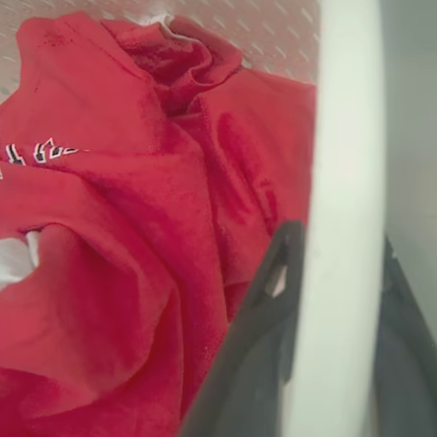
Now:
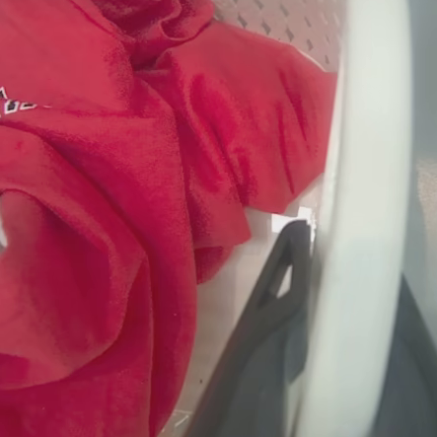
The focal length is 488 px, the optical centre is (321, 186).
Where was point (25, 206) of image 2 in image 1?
moved
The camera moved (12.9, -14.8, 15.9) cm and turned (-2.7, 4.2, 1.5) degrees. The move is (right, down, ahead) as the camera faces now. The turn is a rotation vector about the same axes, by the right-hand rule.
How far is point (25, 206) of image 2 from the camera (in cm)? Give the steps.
Match in image 1: it moved, so can't triangulate
Estimated depth ≈ 14.8 cm
